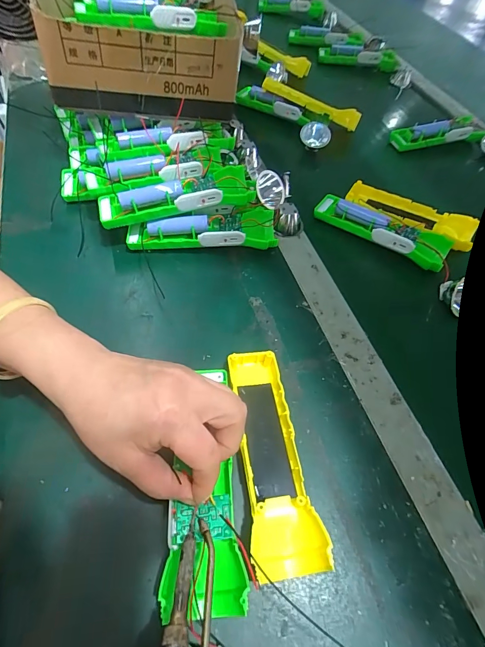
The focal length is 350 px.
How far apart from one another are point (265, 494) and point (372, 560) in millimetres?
86

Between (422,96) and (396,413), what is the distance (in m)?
0.756

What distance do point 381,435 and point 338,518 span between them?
0.256 ft

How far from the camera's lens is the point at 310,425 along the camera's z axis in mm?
297

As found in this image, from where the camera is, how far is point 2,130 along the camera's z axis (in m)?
0.892

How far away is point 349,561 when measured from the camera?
0.803 ft

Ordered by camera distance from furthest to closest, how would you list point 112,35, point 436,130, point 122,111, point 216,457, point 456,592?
point 436,130, point 122,111, point 112,35, point 456,592, point 216,457

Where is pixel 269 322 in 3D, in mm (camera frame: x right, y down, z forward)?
(27, -1, 353)

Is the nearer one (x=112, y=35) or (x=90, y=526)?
(x=90, y=526)

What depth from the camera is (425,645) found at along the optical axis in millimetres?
222

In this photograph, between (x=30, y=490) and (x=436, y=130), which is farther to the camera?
(x=436, y=130)

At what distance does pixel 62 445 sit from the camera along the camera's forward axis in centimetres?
27.2

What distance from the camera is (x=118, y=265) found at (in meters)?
0.387

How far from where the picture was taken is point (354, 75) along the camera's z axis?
78.8 centimetres

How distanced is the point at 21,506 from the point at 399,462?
0.945ft

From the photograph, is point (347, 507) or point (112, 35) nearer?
point (347, 507)

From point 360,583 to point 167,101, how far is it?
0.504m

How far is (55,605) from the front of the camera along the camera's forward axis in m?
0.219

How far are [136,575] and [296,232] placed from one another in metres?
0.372

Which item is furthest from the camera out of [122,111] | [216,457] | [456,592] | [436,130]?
[436,130]

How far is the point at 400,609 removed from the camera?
9.14 inches

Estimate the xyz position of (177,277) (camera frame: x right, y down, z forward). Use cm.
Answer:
(-7.1, -5.0, 38.3)

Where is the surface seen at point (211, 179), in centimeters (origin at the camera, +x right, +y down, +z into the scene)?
(-3.5, -16.0, 38.7)
